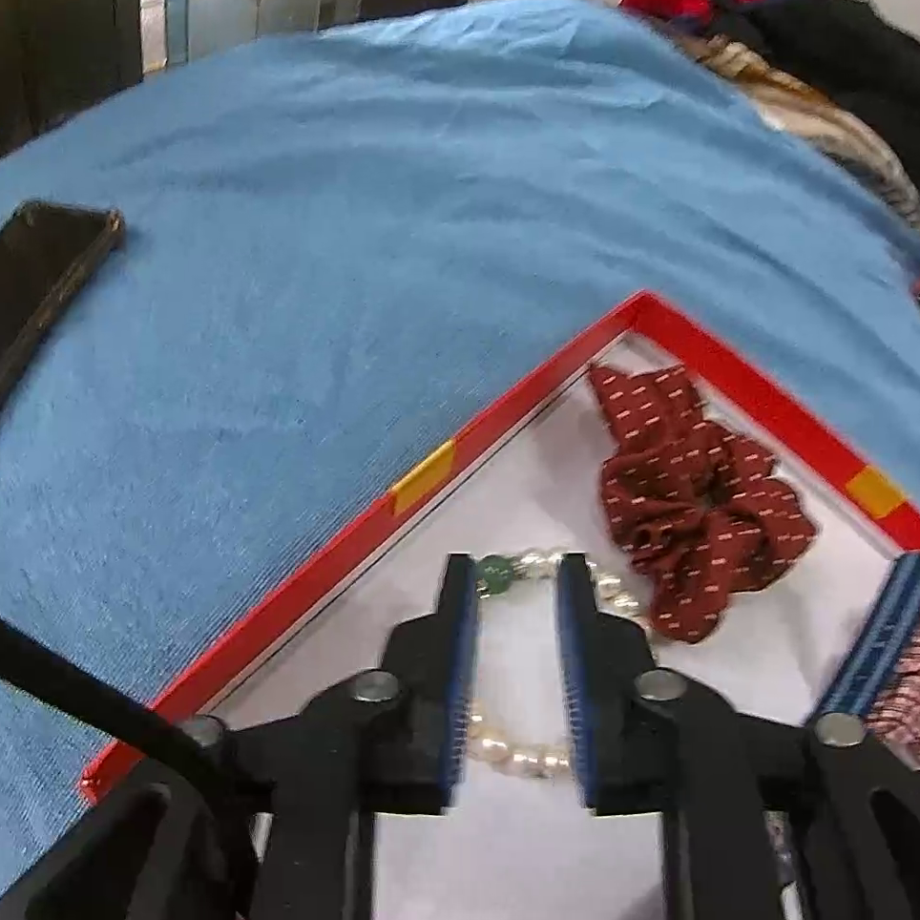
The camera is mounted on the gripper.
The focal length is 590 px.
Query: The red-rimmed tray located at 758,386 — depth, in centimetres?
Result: approx. 23.6 cm
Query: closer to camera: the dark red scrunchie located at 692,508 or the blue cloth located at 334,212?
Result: the dark red scrunchie
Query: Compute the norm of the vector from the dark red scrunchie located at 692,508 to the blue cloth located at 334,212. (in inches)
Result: approx. 8.1 in
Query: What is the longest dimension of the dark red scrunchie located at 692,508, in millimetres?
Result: approx. 94 mm
